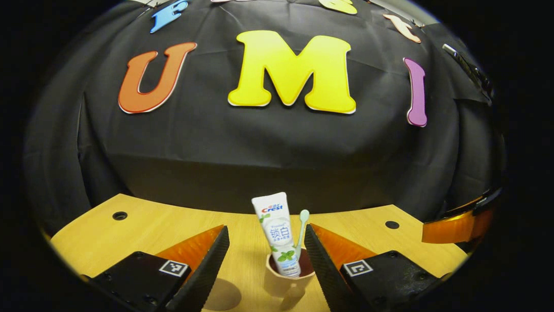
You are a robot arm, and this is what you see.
**Say the depth of the surface at (x=213, y=272). Report lengths in m. Leave out the unit.**
0.078

**Measure the surface at (x=333, y=112) to the surface at (x=226, y=120), straight line. Report lengths in m. Leave out the unit.**
0.274

**Which of the surface at (x=317, y=270) and the surface at (x=333, y=112) is at the front, depth-wise?**
surface at (x=317, y=270)

**Can you tell how far the surface at (x=226, y=120) is from the camera, in m? Leave out the unit.**
0.378

**the surface at (x=202, y=77) further from lens than the surface at (x=201, y=256)
Write 1 for yes and 0 for no.**
1

**Please compute the straight-line distance between the surface at (x=213, y=272) and the surface at (x=201, y=256). Report lengths in m. Leave out the unit.**
0.018

